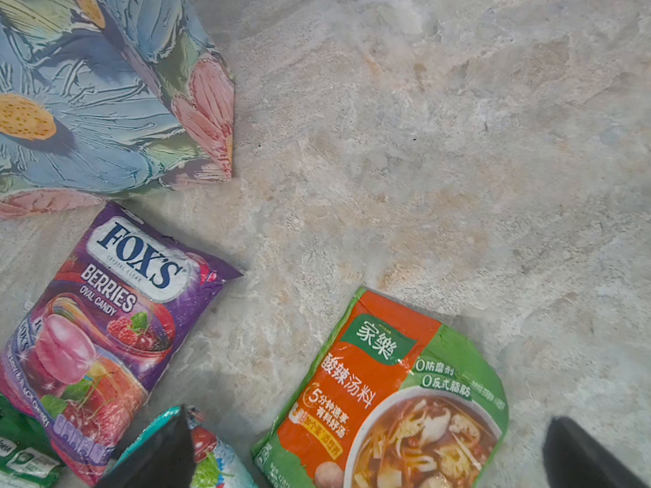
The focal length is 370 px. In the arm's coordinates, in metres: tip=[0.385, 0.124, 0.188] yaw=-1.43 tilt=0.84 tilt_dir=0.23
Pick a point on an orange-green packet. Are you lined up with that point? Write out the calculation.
Orange-green packet: pixel (374, 455)
Spot straight below the gripper: (392, 404)
Error right in the image ≈ -0.011 m
Error up in the image ≈ -0.027 m
Image right, in the arm's axes = (cos(yaw), sin(yaw)) = (cos(-1.43), sin(-1.43)) = (0.140, -0.990)
Image up, in the arm's axes = (-sin(yaw), cos(yaw)) = (0.990, 0.140)
Move = error right × image right + error up × image up = -0.011 × (0.140, -0.990) + (-0.027) × (0.990, 0.140) = (-0.028, 0.007) m
New position = tip + move = (0.385, 0.124) + (-0.028, 0.007) = (0.357, 0.131) m
Length of the move = √((-0.028)² + 0.007²) = 0.029 m
Lined up (within 0.02 m)? 0.029 ≥ 0.02, so no
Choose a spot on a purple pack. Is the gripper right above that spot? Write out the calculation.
Purple pack: pixel (86, 355)
Spot straight below the gripper: (392, 404)
Error right in the image ≈ -0.210 m
Error up in the image ≈ 0.031 m
Image right, in the arm's axes = (cos(yaw), sin(yaw)) = (cos(-1.43), sin(-1.43)) = (0.140, -0.990)
Image up, in the arm's axes = (-sin(yaw), cos(yaw)) = (0.990, 0.140)
Move = error right × image right + error up × image up = -0.210 × (0.140, -0.990) + 0.031 × (0.990, 0.140) = (0.001, 0.212) m
New position = tip + move = (0.385, 0.124) + (0.001, 0.212) = (0.386, 0.336) m
Length of the move = √(0.001² + 0.212²) = 0.212 m
Lined up (within 0.02 m)? 0.212 ≥ 0.02, so no
